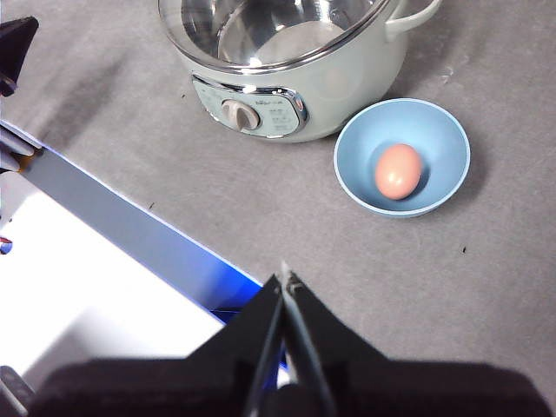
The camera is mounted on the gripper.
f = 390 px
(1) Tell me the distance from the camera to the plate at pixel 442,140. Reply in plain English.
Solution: It's 38.3 centimeters away.
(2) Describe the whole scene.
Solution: A cream-coloured electric pot with a see-through top sits on a grey surface, beside a light blue bowl holding a brown egg. At the lower left, a metal edge borders a bright white area, and dark gripper parts reach in from the bottom of the photo.
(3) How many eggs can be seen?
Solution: There is one egg.
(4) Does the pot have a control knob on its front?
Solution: Yes, it does.
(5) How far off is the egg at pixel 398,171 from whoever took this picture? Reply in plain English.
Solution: About 37.4 centimeters.
